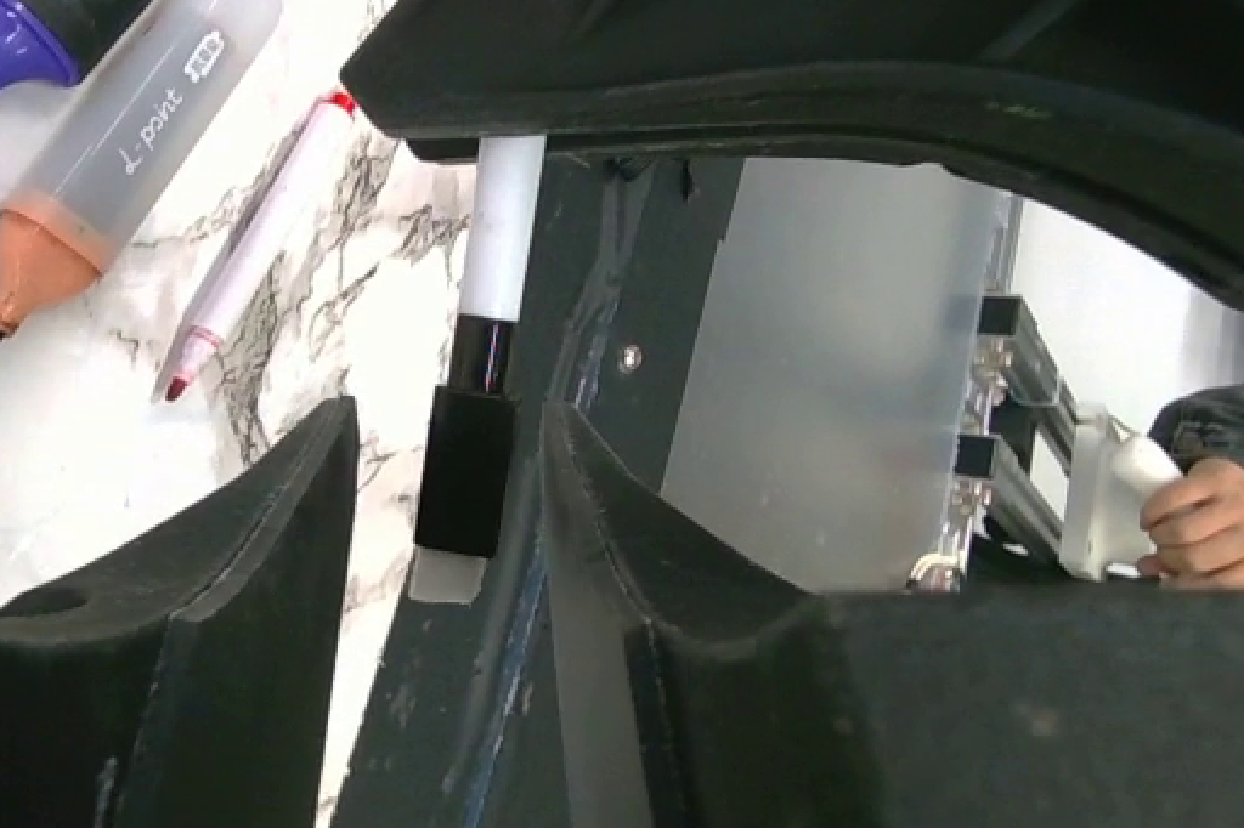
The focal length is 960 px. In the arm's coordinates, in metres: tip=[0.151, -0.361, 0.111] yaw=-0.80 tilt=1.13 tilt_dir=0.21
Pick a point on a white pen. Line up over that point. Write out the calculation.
White pen: pixel (217, 312)
Going straight down, the gripper lands at: (146, 385)
Offset right in the picture ≈ 0.015 m
Offset up in the picture ≈ 0.016 m
Picture right, in the arm's axes = (cos(yaw), sin(yaw)) = (cos(-0.80), sin(-0.80)) = (0.697, -0.717)
Picture up, in the arm's axes = (-sin(yaw), cos(yaw)) = (0.717, 0.697)
Move = offset right * picture right + offset up * picture up = 0.015 * (0.697, -0.717) + 0.016 * (0.717, 0.697) = (0.022, 0.000) m
Goal = tip + move = (0.151, -0.361) + (0.022, 0.000) = (0.173, -0.361) m
Length of the move = sqrt(0.022^2 + 0.000^2) = 0.022 m
Lined up to begin with (within 0.02 m)? 0.022 >= 0.02, so no
